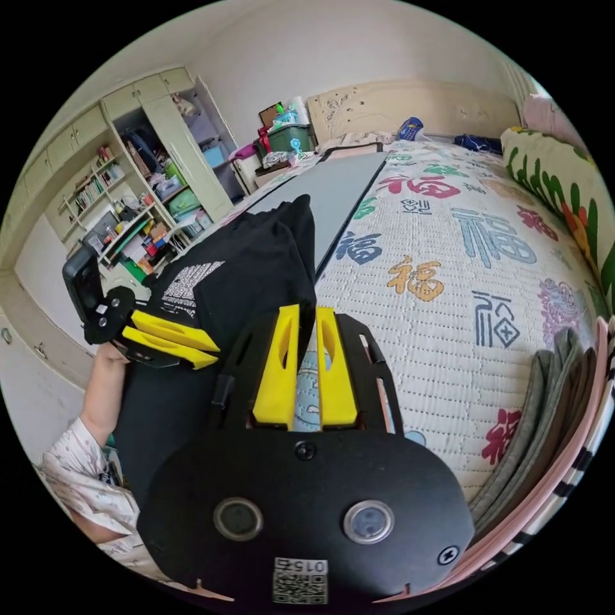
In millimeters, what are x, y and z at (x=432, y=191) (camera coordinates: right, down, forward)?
(387, -374, 393)

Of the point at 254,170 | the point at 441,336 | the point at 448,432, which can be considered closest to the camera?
the point at 448,432

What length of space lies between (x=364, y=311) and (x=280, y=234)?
1.088 ft

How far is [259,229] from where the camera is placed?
560mm

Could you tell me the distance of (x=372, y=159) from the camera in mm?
834

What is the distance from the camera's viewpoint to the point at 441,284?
234 mm

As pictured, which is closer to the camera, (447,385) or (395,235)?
(447,385)

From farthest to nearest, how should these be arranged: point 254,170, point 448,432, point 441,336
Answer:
point 254,170
point 441,336
point 448,432

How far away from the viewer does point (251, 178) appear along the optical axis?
2381mm

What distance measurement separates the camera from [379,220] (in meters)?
0.378

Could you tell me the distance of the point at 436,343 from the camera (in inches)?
7.69

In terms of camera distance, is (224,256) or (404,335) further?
(224,256)

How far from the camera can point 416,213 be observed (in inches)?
13.77

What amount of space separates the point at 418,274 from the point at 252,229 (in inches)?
21.62

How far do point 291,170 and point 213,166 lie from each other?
246.3cm

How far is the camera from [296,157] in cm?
170.1

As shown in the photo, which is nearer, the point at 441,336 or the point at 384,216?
the point at 441,336

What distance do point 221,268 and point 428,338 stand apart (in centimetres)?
50.0

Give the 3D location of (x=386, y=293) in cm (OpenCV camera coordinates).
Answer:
(12.7, -3.3, 26.4)

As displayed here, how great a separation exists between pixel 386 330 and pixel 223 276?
0.399 meters

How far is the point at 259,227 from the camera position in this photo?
0.570 meters

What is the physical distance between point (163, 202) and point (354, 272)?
11.688 feet

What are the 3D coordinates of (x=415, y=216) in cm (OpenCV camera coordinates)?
(26.2, -23.3, 34.5)
